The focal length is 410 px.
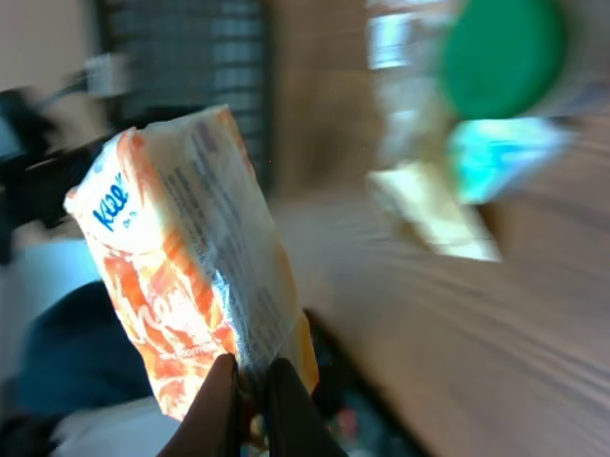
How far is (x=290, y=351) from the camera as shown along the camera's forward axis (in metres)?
0.10

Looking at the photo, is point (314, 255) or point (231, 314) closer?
point (231, 314)

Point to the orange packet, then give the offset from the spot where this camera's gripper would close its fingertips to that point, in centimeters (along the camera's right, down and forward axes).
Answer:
(201, 254), offset (-1.3, -2.9, -0.6)

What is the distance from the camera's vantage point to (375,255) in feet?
1.60

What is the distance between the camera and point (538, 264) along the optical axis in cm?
30.3

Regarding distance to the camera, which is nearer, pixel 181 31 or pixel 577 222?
pixel 577 222

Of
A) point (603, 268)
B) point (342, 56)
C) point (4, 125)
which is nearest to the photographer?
point (603, 268)

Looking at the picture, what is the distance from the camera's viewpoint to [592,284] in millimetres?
272

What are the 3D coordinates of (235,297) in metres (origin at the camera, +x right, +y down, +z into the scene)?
(-0.016, 0.015, 0.091)

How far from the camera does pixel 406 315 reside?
44.8 cm

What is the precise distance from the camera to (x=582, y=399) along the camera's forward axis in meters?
0.29

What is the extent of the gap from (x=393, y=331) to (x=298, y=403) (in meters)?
0.42

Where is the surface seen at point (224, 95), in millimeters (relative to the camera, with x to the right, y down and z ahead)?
(-128, -210, 641)

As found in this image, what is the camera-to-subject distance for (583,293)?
0.911 feet

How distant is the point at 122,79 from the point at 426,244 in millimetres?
342

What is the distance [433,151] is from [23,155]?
375mm

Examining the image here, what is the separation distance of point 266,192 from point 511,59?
54.4cm

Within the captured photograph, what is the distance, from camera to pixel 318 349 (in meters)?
0.60
